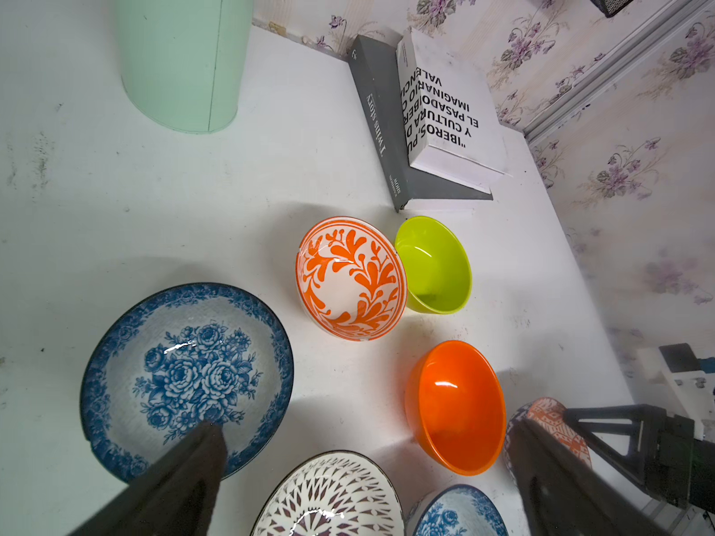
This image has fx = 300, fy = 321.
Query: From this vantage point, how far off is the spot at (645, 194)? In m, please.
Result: 0.592m
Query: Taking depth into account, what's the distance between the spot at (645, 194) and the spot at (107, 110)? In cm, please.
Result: 88.3cm
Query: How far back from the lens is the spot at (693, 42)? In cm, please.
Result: 52.9cm
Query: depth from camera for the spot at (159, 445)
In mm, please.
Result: 205mm
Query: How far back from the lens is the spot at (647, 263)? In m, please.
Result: 0.592m
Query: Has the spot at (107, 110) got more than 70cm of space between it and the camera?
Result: no
